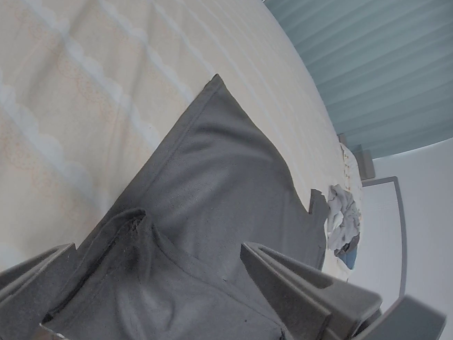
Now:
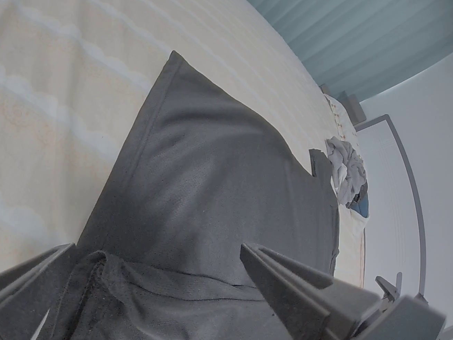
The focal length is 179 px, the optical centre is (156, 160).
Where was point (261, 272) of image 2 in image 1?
on the gripper
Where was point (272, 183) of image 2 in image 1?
[271, 205]
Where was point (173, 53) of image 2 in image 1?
[216, 75]
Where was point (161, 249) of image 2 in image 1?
[174, 227]
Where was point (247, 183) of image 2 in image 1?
[250, 197]
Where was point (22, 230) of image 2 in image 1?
[72, 182]
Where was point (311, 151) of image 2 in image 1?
[312, 190]
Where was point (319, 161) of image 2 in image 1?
[318, 202]
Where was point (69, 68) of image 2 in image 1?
[135, 66]
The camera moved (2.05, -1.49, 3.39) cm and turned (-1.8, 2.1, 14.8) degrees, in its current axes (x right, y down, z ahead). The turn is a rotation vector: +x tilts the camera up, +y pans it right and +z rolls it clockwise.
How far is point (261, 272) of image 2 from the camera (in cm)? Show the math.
In image 1: it moves with the camera, so can't triangulate
Estimated depth ≈ 6.8 cm
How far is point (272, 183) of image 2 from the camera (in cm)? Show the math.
In image 1: (271, 205)
Lens distortion: too large to triangulate
Estimated depth ≈ 20.4 cm
